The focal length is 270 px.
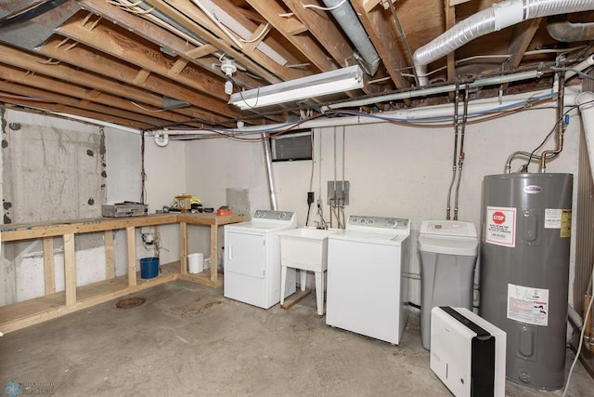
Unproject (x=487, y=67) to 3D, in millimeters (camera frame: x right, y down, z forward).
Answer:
(1665, -1142, 2373)

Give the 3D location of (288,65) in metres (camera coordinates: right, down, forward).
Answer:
(-0.07, -1.08, 2.21)

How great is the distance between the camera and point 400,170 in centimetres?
295

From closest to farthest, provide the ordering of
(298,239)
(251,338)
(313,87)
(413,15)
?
(413,15) < (313,87) < (251,338) < (298,239)

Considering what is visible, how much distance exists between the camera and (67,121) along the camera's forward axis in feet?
10.9

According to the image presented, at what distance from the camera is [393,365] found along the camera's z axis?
6.70ft

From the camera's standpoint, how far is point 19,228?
2557 millimetres

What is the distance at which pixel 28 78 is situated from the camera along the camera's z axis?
2.28 m

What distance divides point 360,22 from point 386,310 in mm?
2118

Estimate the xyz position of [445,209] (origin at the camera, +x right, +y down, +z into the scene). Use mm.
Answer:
(1491, 112, 2738)

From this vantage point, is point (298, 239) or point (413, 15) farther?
point (298, 239)

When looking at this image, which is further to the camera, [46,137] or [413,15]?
[46,137]

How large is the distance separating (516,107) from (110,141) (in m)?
4.69

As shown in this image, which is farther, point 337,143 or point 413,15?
point 337,143

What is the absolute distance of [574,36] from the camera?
1.65 meters

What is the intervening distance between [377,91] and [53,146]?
3.75 metres

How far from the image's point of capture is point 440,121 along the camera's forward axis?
2.66 m

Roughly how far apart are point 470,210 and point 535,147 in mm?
737

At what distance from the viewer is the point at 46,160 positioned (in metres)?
3.17

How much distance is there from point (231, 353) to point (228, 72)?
86.6 inches

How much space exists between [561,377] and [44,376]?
11.6 ft

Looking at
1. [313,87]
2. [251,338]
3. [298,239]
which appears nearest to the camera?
[313,87]

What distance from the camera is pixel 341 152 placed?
3291mm
